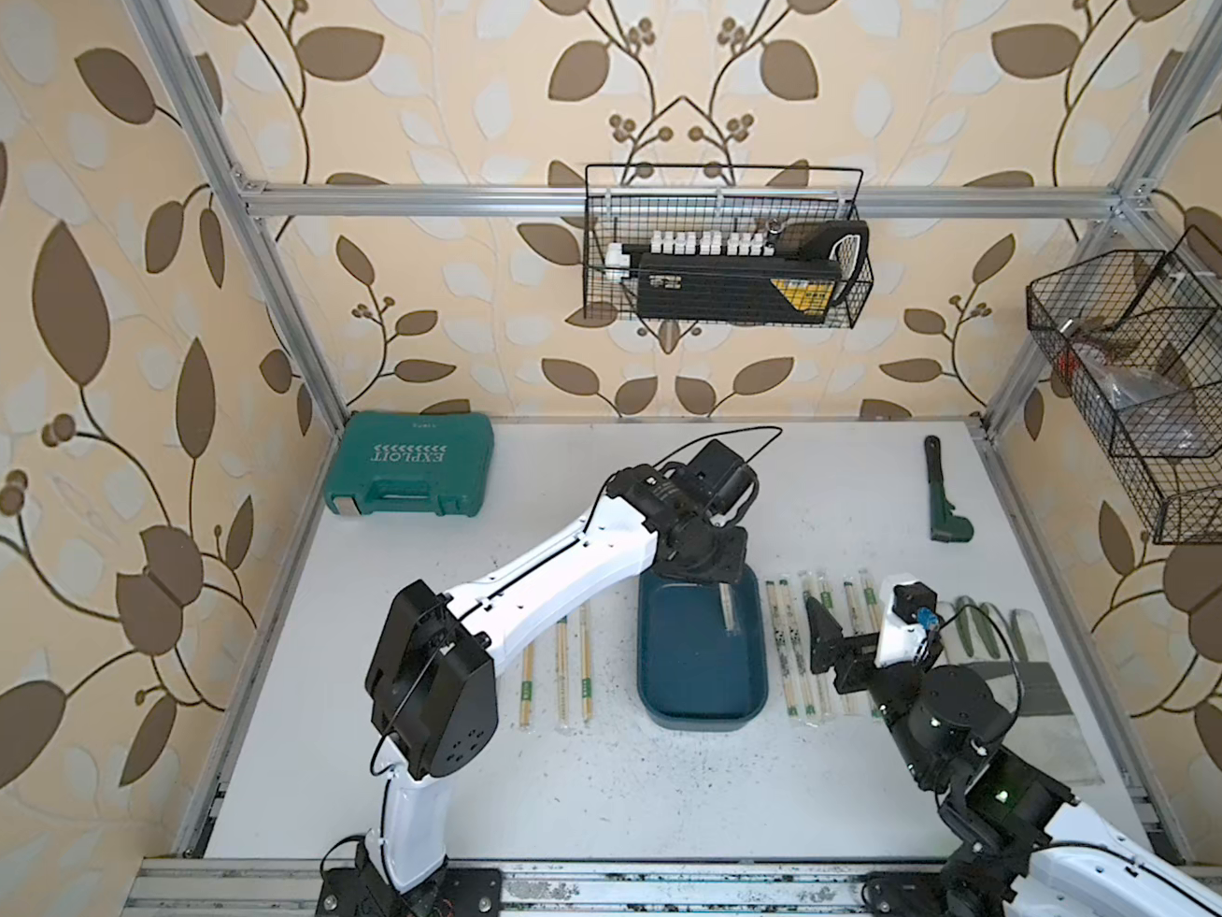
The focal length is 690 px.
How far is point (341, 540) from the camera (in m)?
1.083
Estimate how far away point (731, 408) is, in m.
1.237
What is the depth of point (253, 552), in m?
1.007
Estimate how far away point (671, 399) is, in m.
1.234
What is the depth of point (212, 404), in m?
0.920
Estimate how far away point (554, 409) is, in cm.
124.1
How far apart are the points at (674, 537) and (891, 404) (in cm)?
80.7
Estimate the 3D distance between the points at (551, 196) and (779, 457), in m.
0.566
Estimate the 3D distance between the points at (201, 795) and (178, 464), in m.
0.425
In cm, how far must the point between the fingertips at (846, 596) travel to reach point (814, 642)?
7.1
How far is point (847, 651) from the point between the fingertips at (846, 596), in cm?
9.5
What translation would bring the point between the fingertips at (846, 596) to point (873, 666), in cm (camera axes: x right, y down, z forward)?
-0.1, 5.6, -8.6
